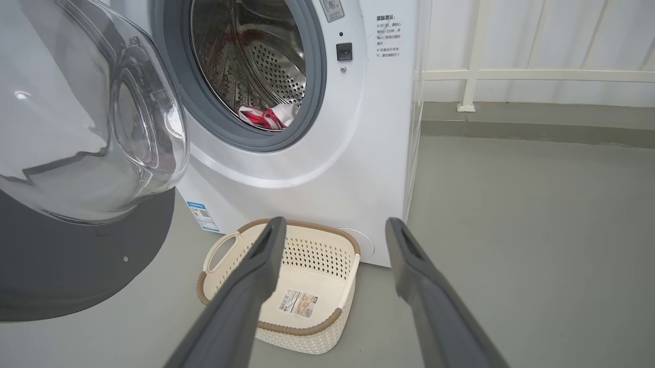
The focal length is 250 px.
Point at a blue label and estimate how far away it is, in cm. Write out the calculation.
Location: (201, 214)
Edge pixels: (193, 201), (211, 231)
Size in pixels = √((211 − 193)² + (231 − 201)²) = 35 px
Physical size ≈ 10.7 cm
Depth = focal length × physical size / size in pixels = 250 × 10.7 / 35 = 76.4 cm
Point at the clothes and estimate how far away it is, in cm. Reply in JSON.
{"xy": [265, 116], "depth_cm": 55.8}
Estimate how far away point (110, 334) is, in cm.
55.7
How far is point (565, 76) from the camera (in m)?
0.973
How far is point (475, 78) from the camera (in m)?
1.055
